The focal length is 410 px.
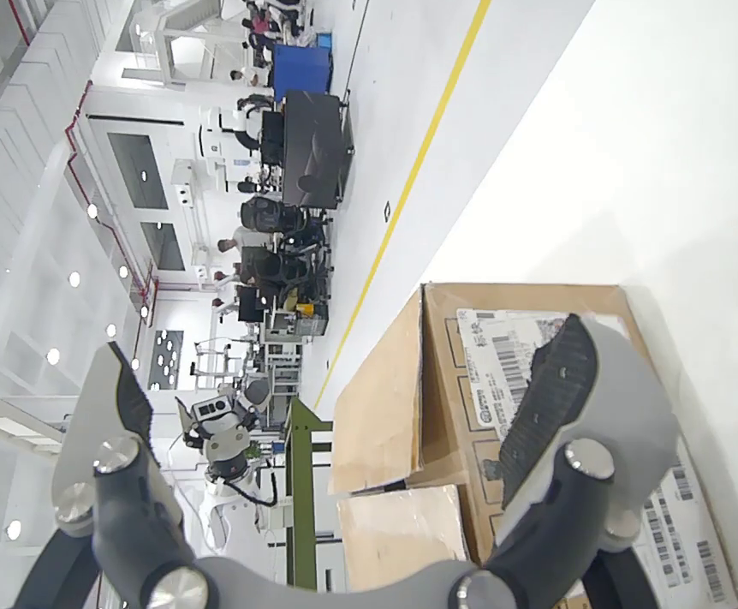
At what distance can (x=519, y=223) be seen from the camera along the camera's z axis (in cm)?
43.1

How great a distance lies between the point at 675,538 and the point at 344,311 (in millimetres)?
3790

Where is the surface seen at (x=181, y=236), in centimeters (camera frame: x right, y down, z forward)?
(-318.1, -112.7, 672.2)

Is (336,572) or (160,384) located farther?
(160,384)

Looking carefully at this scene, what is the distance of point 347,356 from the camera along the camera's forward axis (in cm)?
385.1

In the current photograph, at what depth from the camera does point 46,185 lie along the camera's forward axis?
4873 mm

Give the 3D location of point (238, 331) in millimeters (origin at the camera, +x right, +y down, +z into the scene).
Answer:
(-2161, 440, 6551)

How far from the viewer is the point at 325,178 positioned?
3.966 meters

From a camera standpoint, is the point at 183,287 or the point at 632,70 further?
the point at 183,287

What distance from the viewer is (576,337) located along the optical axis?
0.090 meters

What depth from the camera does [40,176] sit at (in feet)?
15.413

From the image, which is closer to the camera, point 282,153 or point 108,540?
point 108,540

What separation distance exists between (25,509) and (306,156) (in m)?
5.608

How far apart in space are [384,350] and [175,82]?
23.413 feet

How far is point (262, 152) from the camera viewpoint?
399.2 centimetres

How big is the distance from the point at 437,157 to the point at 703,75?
198.0cm

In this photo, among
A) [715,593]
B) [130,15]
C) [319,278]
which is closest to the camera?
[715,593]

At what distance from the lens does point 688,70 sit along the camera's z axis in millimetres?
258

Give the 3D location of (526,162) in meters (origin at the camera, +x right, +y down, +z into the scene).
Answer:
(0.158, -0.143, 0.420)

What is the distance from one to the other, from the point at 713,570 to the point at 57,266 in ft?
22.942

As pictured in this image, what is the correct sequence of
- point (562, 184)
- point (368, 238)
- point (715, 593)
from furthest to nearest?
1. point (368, 238)
2. point (562, 184)
3. point (715, 593)

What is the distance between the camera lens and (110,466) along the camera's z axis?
0.072 metres

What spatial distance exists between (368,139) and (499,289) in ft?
10.979
